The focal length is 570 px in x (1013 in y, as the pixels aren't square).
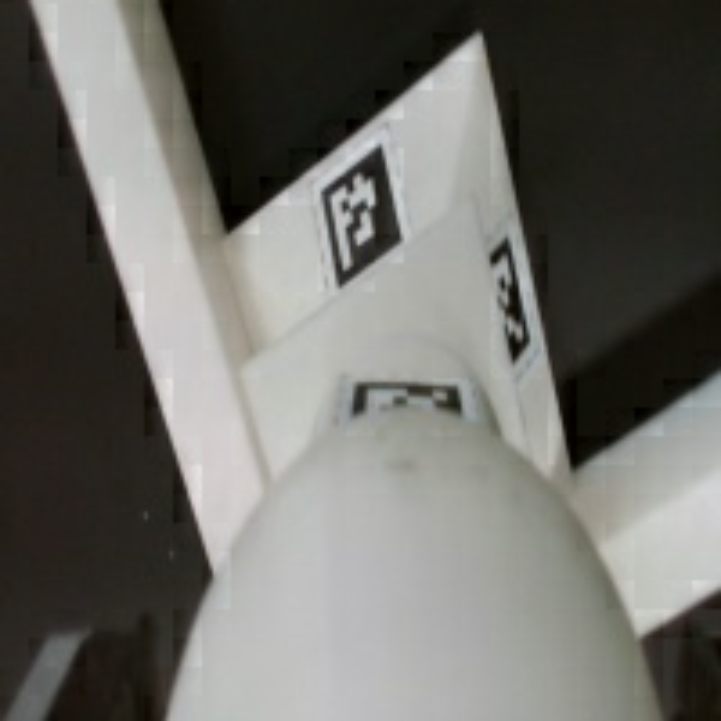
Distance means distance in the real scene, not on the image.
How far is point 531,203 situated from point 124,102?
120 millimetres

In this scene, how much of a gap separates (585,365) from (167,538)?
0.487ft

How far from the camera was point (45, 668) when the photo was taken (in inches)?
2.99

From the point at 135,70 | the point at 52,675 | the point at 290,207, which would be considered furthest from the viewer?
the point at 290,207

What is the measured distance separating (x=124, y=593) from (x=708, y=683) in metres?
0.190

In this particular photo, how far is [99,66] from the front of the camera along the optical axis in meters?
0.152

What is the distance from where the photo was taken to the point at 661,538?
0.533 ft

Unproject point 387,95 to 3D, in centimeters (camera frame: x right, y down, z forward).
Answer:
(0.8, -4.6, 17.7)

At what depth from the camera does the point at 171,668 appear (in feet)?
0.702

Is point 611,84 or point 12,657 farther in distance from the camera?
point 12,657

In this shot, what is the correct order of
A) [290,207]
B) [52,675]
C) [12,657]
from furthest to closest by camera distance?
1. [12,657]
2. [290,207]
3. [52,675]

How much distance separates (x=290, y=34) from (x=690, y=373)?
0.468 ft

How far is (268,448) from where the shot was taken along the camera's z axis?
0.434 feet

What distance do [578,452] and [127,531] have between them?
158 millimetres

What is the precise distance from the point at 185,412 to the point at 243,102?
2.25 inches

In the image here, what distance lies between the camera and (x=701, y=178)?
175 mm

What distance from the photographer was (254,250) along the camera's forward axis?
7.05 inches

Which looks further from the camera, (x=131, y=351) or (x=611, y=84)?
(x=131, y=351)

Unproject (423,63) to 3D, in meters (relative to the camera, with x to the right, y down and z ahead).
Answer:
(0.019, -0.051, 0.175)

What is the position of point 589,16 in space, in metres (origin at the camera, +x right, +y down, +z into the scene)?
(0.069, -0.058, 0.169)

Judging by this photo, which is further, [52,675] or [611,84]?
[611,84]

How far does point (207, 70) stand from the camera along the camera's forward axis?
179mm

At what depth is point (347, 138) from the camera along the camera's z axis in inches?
7.07
